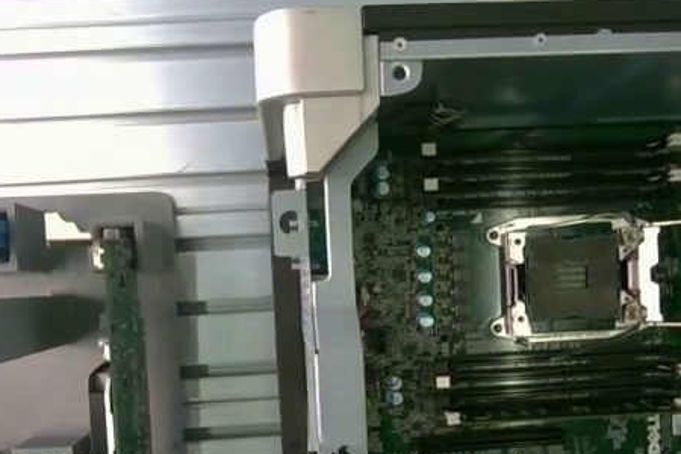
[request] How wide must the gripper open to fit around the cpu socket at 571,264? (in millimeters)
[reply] It's about 80 mm across.
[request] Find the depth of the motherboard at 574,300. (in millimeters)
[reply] I'd estimate 359 mm.
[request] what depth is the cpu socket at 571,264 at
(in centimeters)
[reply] Roughly 35.8 cm from the viewpoint.
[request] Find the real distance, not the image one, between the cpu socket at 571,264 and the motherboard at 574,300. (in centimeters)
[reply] That's roughly 2.2 cm.
